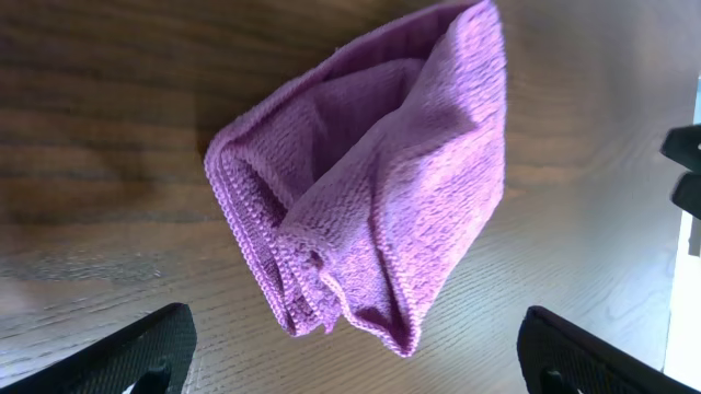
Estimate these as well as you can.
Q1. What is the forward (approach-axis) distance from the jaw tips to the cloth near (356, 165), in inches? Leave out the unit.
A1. 1.6

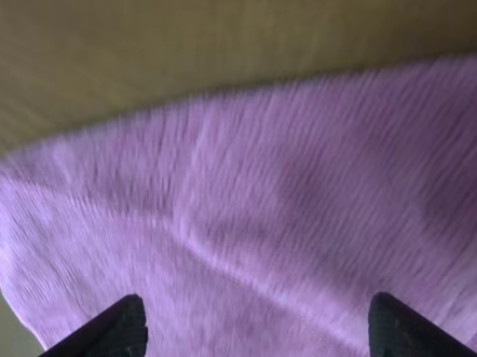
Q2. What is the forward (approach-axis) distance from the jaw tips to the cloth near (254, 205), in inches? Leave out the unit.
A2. 2.6

